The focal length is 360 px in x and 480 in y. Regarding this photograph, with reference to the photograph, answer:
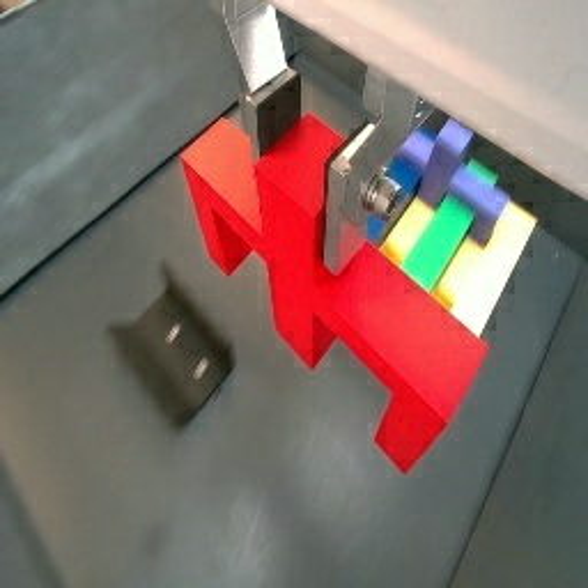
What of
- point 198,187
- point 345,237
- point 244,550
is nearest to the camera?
point 345,237

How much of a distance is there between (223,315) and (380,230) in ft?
0.672

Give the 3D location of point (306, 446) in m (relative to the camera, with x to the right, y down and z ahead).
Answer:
(0.021, 0.125, 0.391)

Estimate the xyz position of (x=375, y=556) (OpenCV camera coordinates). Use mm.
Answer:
(87, 195, 350)

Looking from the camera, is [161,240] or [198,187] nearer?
[198,187]

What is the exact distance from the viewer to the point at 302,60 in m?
0.665

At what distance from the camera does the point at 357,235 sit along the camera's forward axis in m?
0.141

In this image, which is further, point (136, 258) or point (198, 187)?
point (136, 258)

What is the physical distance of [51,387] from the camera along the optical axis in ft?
1.351

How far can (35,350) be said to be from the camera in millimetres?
430

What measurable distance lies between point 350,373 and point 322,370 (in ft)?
0.107

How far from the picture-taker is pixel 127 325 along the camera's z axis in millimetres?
428

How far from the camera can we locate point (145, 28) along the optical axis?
1.748 feet

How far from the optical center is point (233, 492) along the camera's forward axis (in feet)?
1.219

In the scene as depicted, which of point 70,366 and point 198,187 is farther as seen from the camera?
point 70,366

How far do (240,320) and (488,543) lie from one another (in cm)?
31.5

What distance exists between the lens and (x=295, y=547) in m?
0.352

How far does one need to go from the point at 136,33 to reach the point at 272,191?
50.9cm

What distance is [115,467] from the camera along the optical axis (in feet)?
1.243

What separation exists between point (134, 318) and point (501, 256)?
455 millimetres

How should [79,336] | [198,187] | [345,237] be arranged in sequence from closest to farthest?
[345,237], [198,187], [79,336]

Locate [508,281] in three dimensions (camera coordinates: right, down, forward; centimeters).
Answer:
(29.9, -1.3, 48.0)

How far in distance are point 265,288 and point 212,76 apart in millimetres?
303
